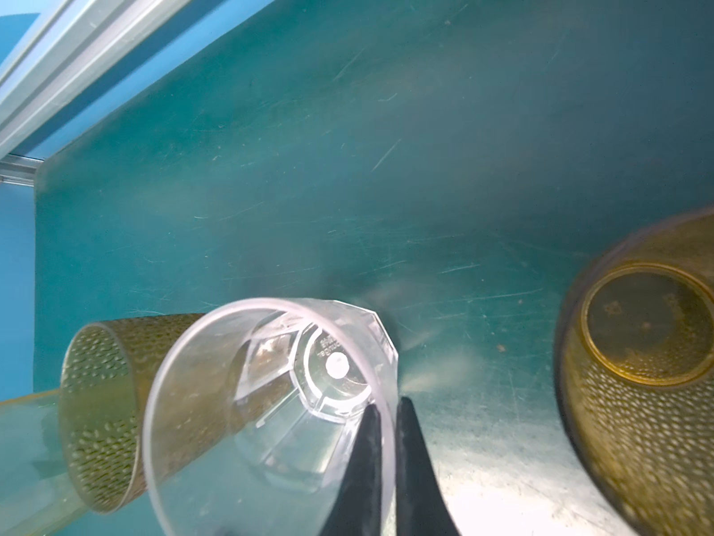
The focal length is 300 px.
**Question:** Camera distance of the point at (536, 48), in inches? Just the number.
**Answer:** 5.3

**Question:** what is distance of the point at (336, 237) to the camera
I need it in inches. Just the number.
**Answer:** 7.8

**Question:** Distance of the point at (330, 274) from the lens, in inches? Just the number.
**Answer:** 7.9

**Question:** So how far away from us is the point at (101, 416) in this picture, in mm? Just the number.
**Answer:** 167

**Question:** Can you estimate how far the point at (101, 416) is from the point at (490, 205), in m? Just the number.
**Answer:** 0.221

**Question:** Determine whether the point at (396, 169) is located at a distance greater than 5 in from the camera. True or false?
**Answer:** true

